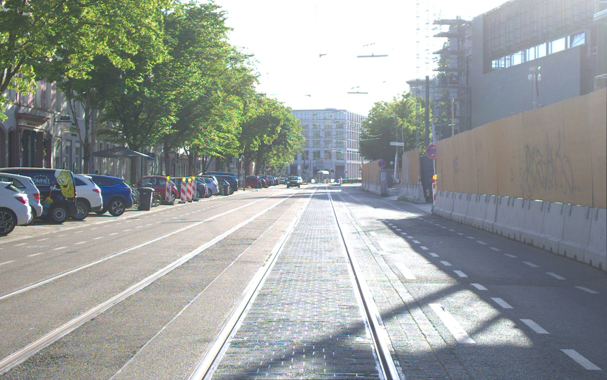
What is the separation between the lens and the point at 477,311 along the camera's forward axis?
40.3 feet

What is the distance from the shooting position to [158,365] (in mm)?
8654

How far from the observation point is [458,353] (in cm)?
937

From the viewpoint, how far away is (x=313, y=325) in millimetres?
11040

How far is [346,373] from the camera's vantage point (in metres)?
8.35

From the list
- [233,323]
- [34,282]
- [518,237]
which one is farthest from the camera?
[518,237]

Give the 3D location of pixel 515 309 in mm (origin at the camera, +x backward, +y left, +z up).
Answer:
(-12605, -2490, -1426)

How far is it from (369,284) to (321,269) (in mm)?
2168

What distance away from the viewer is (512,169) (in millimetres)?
28478

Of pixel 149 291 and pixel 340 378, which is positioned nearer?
pixel 340 378

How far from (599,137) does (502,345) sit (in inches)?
404

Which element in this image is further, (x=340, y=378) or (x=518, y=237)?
(x=518, y=237)

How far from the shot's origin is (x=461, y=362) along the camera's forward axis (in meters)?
8.93

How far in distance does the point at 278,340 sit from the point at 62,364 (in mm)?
2177

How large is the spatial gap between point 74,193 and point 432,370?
2884 centimetres

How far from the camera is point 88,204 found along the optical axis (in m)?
39.0

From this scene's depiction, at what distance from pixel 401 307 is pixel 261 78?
58.0m

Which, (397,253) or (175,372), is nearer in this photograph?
(175,372)

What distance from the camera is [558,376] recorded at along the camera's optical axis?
337 inches

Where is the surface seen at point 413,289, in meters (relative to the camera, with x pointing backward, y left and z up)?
(-14.45, -1.50, -1.36)

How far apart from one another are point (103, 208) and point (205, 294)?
85.7ft

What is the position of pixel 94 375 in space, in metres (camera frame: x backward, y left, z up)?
(-8.15, 1.56, -1.42)

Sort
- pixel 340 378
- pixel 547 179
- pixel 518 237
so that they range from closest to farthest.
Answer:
pixel 340 378, pixel 547 179, pixel 518 237
